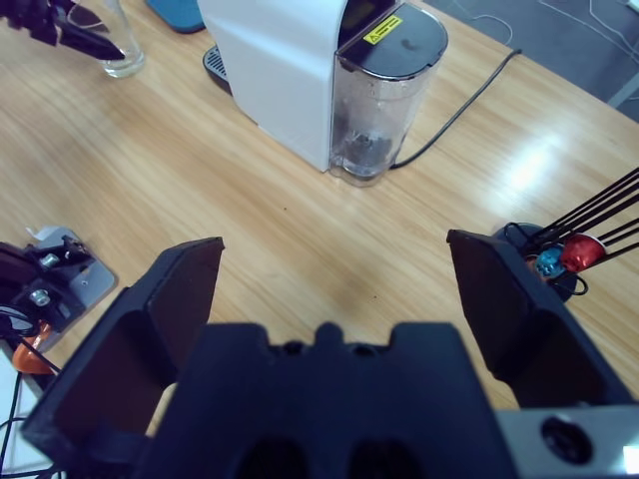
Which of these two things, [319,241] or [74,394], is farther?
[319,241]

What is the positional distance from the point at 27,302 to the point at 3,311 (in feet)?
0.071

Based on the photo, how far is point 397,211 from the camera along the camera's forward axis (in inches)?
15.40

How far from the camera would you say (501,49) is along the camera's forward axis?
0.512 metres

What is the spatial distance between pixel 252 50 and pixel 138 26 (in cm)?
35.9

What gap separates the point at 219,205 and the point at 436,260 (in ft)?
0.937

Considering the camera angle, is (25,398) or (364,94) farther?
(25,398)

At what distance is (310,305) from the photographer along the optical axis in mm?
341

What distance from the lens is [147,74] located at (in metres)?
0.460

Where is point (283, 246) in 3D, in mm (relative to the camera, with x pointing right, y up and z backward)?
(-55, 9, -367)

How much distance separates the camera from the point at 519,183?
41.4 cm

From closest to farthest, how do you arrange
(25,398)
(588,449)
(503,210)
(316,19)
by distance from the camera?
(588,449) < (316,19) < (25,398) < (503,210)

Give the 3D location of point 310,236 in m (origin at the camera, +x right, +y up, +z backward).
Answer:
(-0.022, 0.023, -0.373)

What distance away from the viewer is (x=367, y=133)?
316mm

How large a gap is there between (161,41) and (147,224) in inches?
13.52

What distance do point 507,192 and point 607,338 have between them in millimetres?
213

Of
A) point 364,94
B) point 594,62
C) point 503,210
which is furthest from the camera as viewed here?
point 594,62

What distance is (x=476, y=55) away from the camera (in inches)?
19.79

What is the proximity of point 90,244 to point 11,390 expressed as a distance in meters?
0.174

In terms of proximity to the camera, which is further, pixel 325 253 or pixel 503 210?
pixel 503 210

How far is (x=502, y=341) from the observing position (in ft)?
0.267

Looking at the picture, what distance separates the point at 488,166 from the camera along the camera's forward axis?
1.386 feet

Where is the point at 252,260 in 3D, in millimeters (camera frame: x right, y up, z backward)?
(-91, -8, -358)
